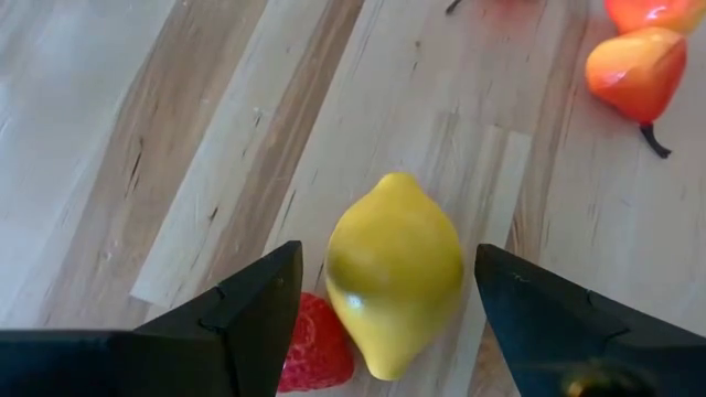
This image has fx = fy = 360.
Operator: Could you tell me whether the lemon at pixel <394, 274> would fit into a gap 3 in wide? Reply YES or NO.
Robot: YES
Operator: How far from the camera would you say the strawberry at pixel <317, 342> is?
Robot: 4.1 in
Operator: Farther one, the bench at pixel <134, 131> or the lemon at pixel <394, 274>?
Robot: the bench
